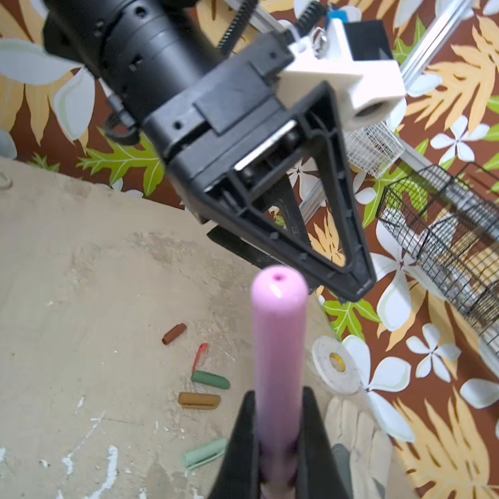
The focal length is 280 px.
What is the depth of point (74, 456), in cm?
28.1
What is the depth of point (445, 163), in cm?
57.4
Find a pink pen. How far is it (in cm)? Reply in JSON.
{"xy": [280, 421], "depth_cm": 6.9}
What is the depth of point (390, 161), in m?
0.633
